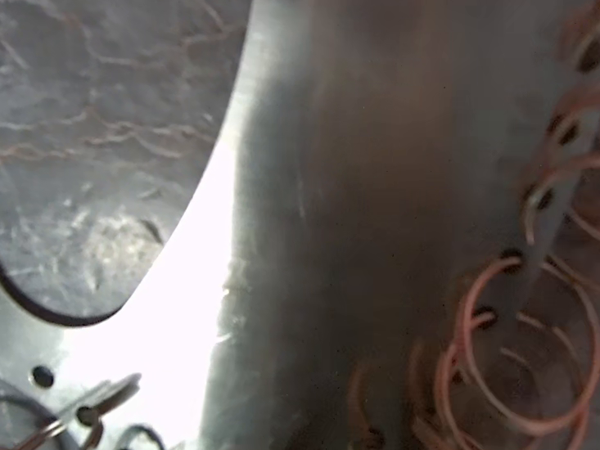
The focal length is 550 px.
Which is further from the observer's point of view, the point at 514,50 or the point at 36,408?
the point at 36,408

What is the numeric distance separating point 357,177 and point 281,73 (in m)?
0.018

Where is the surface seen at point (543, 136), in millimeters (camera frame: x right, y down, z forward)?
(35, -12, 77)

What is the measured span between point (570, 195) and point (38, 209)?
81mm

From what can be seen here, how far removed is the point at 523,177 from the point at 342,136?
27 mm

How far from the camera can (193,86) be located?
3.18 inches

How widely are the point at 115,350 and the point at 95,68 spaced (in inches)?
1.71

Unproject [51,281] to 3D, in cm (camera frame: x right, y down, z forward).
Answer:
(-4.0, 0.8, 9.4)

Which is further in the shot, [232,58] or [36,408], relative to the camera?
[36,408]

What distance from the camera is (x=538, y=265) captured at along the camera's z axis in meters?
0.083

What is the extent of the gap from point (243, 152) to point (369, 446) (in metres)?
0.051

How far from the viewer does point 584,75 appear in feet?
0.242

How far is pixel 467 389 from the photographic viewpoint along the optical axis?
0.290 ft

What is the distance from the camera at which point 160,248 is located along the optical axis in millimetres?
89

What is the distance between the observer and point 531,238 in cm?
8.1

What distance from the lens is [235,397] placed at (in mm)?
96

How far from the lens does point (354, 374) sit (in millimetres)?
91

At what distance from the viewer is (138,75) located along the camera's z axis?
0.266 ft

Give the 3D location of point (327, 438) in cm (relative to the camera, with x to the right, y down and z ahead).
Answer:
(0.5, 3.4, 9.6)
